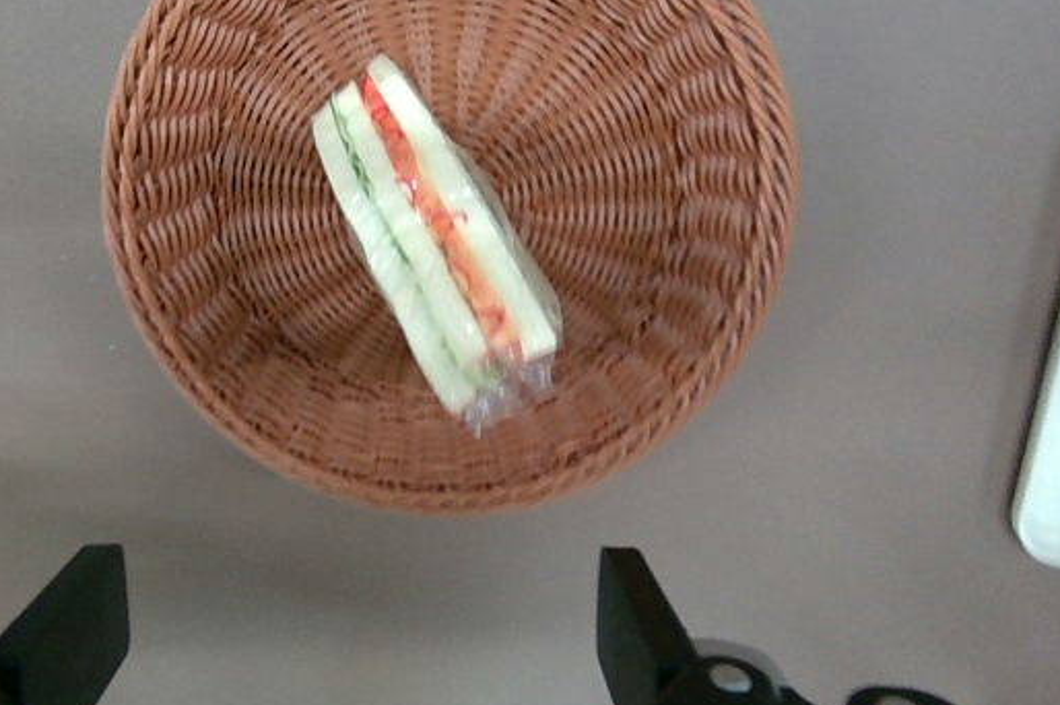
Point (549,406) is 23mm above the tabletop.
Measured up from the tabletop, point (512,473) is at 46mm.
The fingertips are 249mm off the tabletop.
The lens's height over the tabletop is 384mm.
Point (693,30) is 46mm above the tabletop.
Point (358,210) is 69mm above the tabletop.
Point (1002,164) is 0mm above the tabletop.
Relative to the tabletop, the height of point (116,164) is 53mm.
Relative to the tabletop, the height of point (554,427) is 33mm.
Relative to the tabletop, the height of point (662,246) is 15mm.
